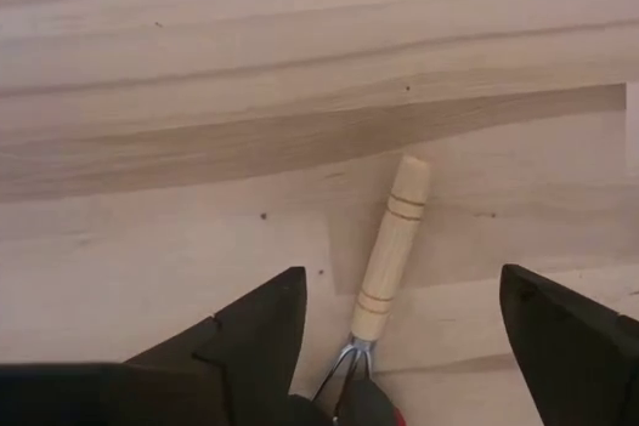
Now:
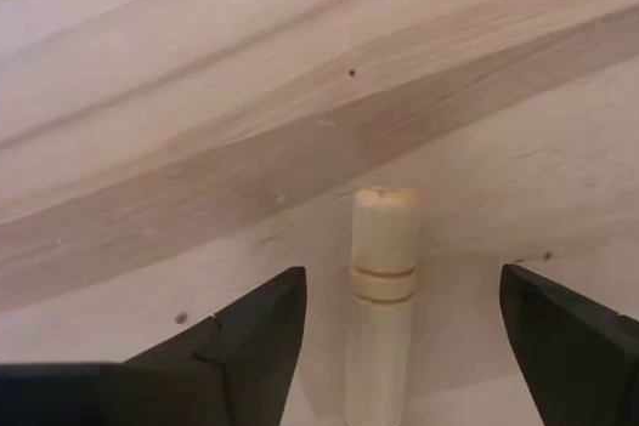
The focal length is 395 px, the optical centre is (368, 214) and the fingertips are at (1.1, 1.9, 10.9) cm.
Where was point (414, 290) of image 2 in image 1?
[422, 217]
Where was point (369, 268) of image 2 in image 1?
[401, 197]
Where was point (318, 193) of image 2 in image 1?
[372, 153]
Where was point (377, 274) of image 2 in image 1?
[405, 201]
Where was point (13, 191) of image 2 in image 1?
[170, 110]
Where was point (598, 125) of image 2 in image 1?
[529, 148]
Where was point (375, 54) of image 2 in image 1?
[424, 80]
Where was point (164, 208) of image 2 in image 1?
[271, 143]
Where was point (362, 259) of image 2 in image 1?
[398, 191]
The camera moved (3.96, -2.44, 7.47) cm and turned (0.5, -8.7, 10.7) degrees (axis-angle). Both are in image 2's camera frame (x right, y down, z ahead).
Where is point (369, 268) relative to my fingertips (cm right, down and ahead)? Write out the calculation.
Match in image 1: (401, 197)
Lens distortion: small
Without the rotation = (401, 197) rotated by (-0.5, 8.7, -10.7) degrees = (459, 188)
Parallax in x = 459 - 369 = 90 px
Pixels from centre = 459 - 368 = 91 px
Depth = (focal length * move right - pixels from centre * move ahead) / parallax = (395 * 3.96 - 91 * 7.47) / 90 = (1564.2 - 679.77) / 90 = 884.43 / 90 = 9.8 cm
Right of the camera = (x - centre x) * depth / focal length = (369 - 368) * 9.8 / 395 = 0.0 cm
Down from the camera = (y - centre y) * depth / focal length = (268 - 214) * 9.8 / 395 = 1.3 cm
From the fingertips = (right, down, depth) - fingertips = (0.0, 1.3, 9.8) - (1.1, 1.9, 10.9) = (-1.1, -0.6, -1.1) cm
Between the fingers? yes
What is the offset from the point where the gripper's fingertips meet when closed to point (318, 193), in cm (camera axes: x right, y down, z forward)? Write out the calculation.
Match in image 1: (372, 153)
Lens distortion: small
Without the rotation = (372, 153) rotated by (-0.5, 8.7, -10.7) degrees = (421, 151)
Parallax in x = 421 - 318 = 103 px
Pixels from centre = 421 - 368 = 53 px
Depth = (focal length * move right - pixels from centre * move ahead) / parallax = (395 * 3.96 - 53 * 7.47) / 103 = (1564.2 - 395.91) / 103 = 1168.29 / 103 = 11.3 cm
Right of the camera = (x - centre x) * depth / focal length = (318 - 368) * 11.3 / 395 = -1.4 cm
Down from the camera = (y - centre y) * depth / focal length = (193 - 214) * 11.3 / 395 = -0.6 cm
From the fingertips = (right, down, depth) - fingertips = (-1.4, -0.6, 11.3) - (1.1, 1.9, 10.9) = (-2.5, -2.5, 0.4) cm
Between the fingers? no
